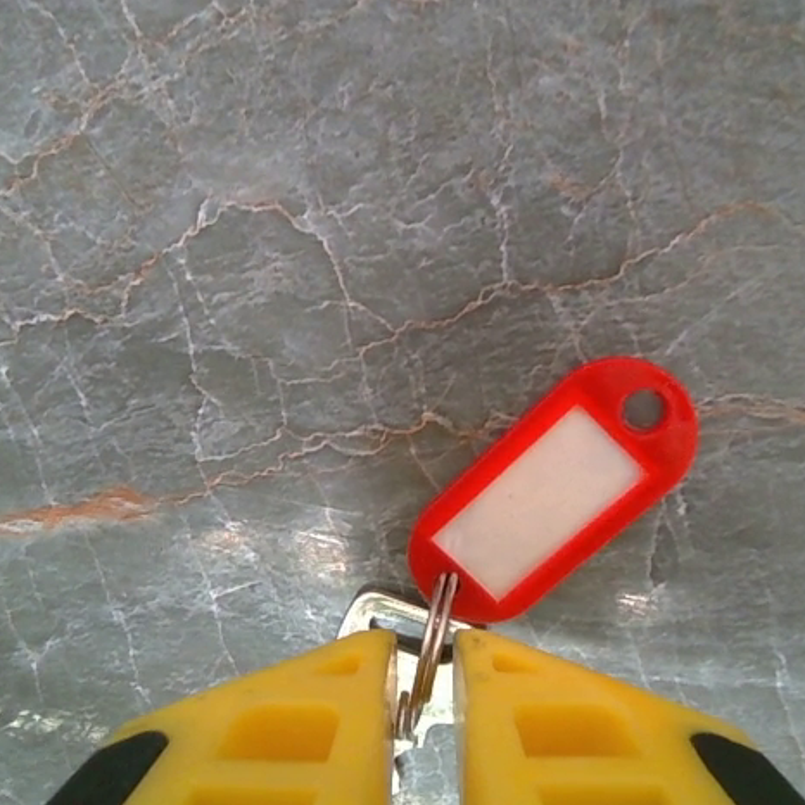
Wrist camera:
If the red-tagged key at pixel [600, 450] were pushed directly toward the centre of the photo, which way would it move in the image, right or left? left
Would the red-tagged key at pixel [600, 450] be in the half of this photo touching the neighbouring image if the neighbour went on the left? no
